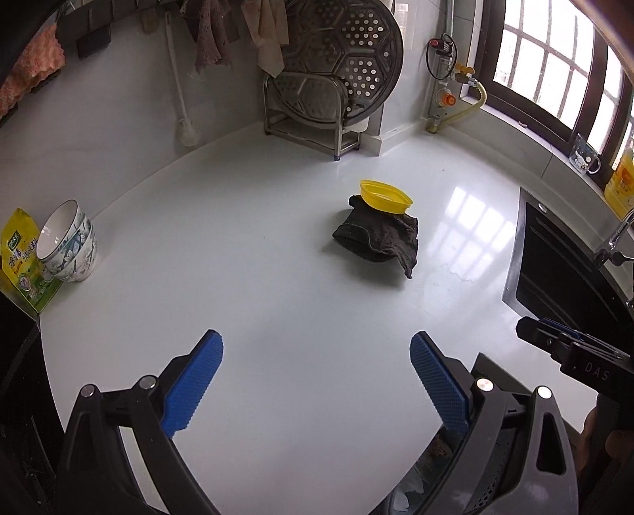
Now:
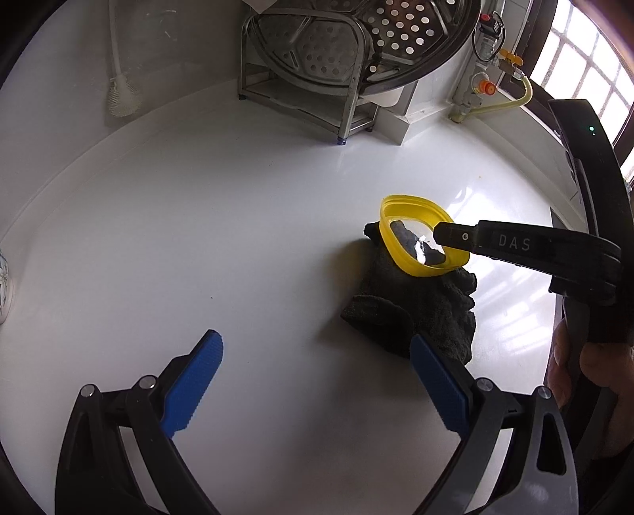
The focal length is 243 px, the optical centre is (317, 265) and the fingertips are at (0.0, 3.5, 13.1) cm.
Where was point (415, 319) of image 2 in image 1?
[372, 236]
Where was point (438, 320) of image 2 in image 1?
[387, 237]
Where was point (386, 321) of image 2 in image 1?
[357, 238]
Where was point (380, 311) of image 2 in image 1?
[352, 230]
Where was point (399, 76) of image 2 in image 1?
[365, 110]
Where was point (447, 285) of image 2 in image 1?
[397, 219]
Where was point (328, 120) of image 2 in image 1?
[326, 145]
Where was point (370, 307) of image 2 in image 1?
[347, 228]
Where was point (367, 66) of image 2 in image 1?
[345, 108]
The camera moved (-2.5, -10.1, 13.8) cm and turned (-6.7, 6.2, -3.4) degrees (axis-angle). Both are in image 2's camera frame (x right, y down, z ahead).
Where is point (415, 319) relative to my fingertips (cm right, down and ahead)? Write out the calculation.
In image 1: (372, 236)
Lens distortion: small
With the camera's turn undone = (372, 236) rotated by (6.7, -6.2, 3.4) degrees = (348, 210)
Shift in y = 210 - 319 = -109 px
Pixels from centre = 210 - 265 = -55 px
Depth = (focal length * move down - pixels from centre * move ahead) / shift = (243 * (-10.1) - (-55) * 13.8) / (-109) = (-2454.3 - (-759)) / (-109) = -1695.3 / (-109) = 15.6 cm
Right of the camera ~ 6.8 cm
Down from the camera ~ 3.7 cm
Offset = (right, down, depth) - fingertips = (6.8, 3.7, 15.6) - (0.0, 3.5, 13.1) = (6.8, 0.2, 2.5) cm
Between the fingers? no
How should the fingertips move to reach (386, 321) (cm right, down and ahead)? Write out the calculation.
In image 1: (357, 238)
Lens distortion: small
With the camera's turn undone = (357, 238) rotated by (6.7, -6.2, 3.4) degrees = (333, 211)
Shift in y = 211 - 321 = -110 px
Pixels from centre = 211 - 265 = -54 px
Depth = (focal length * move down - pixels from centre * move ahead) / shift = (243 * (-10.1) - (-54) * 13.8) / (-110) = (-2454.3 - (-745.2)) / (-110) = -1709.1 / (-110) = 15.5 cm
Right of the camera ~ 4.6 cm
Down from the camera ~ 3.8 cm
Offset = (right, down, depth) - fingertips = (4.6, 3.8, 15.5) - (0.0, 3.5, 13.1) = (4.6, 0.3, 2.4) cm
Between the fingers? no
